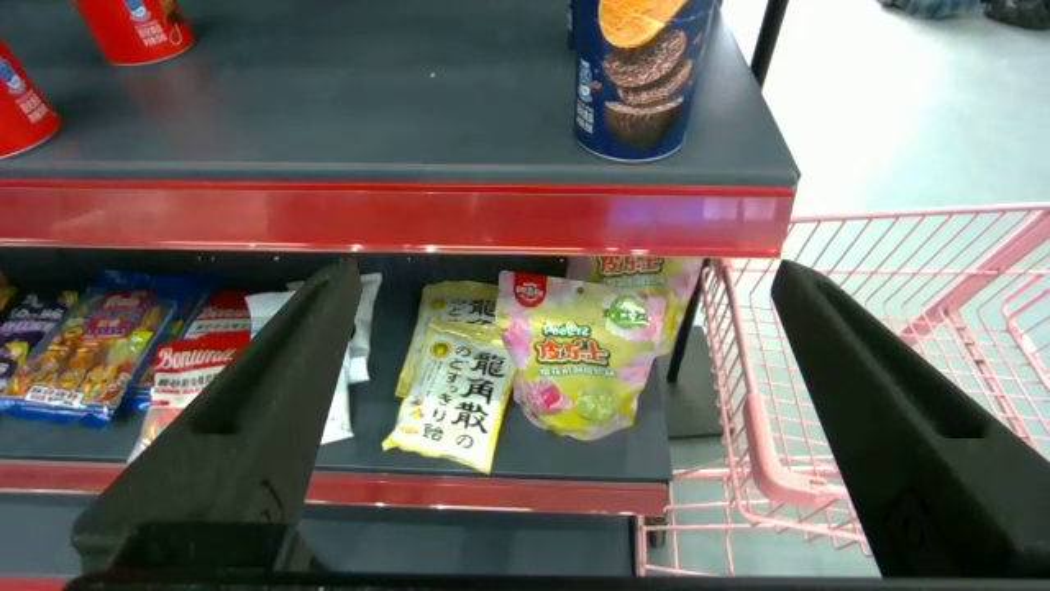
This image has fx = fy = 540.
Reply with right or left: which side of the navy can at (640, 38) is the yellow bag at (450, 417) on in the image?
Answer:
Left.
Which horizontal direction does the red can at (140, 27) take toward the navy can at (640, 38) in this image, right or left?
Answer:
Right.
Does the yellow bag at (450, 417) measure less than 2.2 in in width? Answer yes or no.
Answer:
No.
Which direction in the image, down or up, should the red can at (140, 27) be moved toward the yellow bag at (450, 417)?
Answer:
Down.
depth check: moving the yellow bag at (450, 417) to the red can at (140, 27), does it go closer to the camera or farther from it?
Answer:
Closer.
In the camera image, is the navy can at (640, 38) up or down from the yellow bag at (450, 417)?
Answer:
Up.
